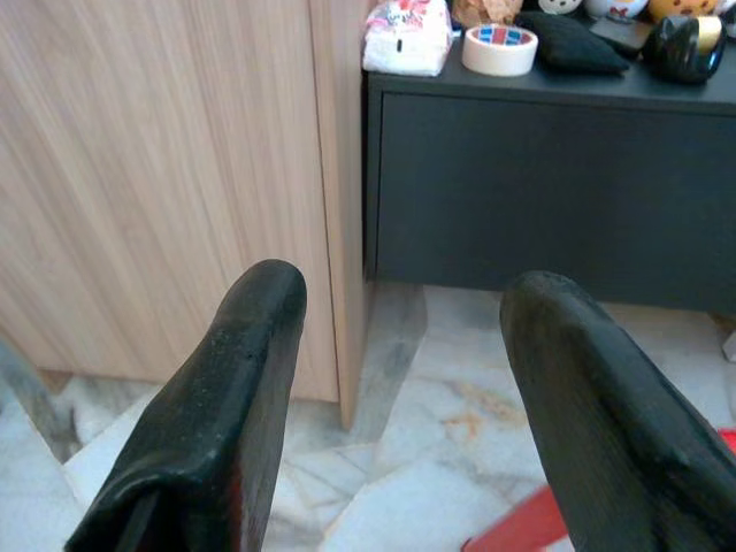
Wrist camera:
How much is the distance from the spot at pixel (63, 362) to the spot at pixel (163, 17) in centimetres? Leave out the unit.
67.7
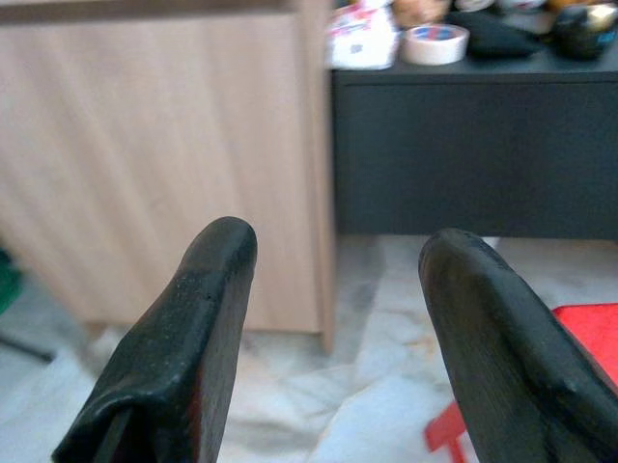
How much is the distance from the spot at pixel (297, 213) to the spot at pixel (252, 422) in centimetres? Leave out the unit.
47.0
